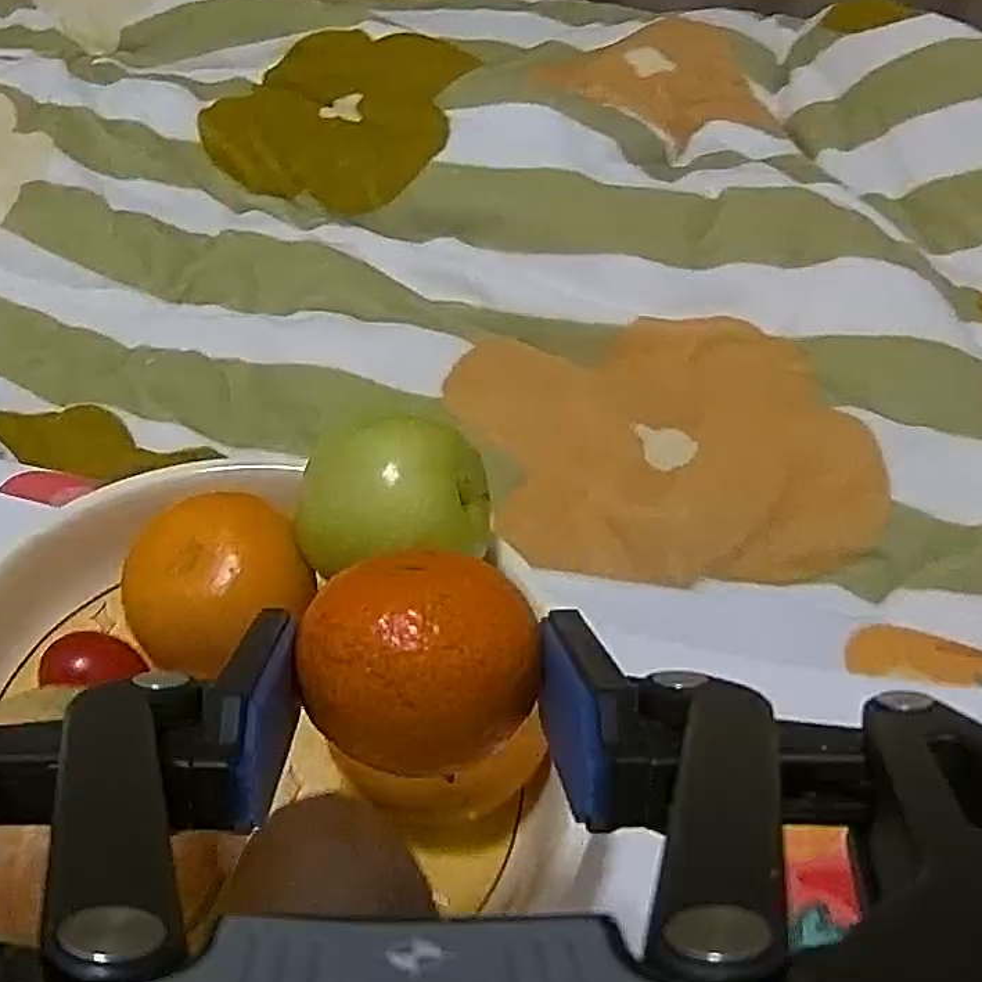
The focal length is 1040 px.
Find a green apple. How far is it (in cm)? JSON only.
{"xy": [391, 484], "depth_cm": 27.9}
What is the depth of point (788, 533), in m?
0.571
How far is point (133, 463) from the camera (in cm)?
65.4
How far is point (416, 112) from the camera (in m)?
0.868
